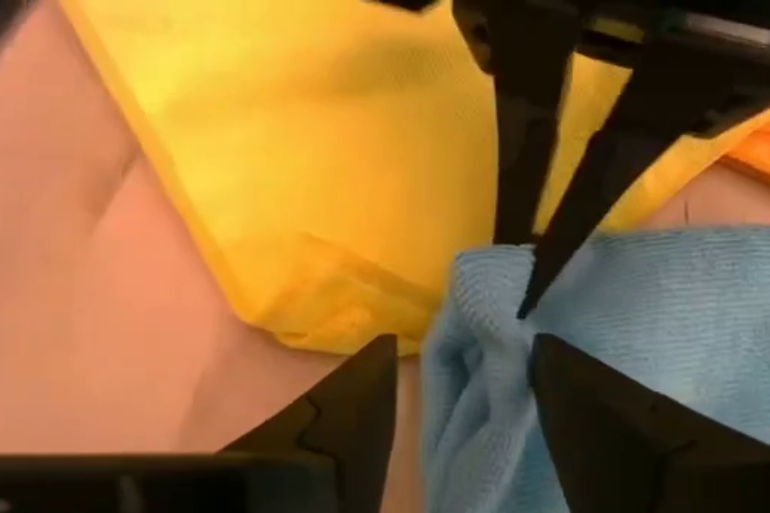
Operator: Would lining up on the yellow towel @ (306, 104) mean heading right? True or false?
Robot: false
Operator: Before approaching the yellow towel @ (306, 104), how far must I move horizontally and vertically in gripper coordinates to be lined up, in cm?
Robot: left: 5.3 and up: 5.1
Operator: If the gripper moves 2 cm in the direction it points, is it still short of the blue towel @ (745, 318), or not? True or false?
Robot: true
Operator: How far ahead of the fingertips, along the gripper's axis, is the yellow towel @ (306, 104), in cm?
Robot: 8.2
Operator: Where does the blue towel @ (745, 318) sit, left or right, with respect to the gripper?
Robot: right
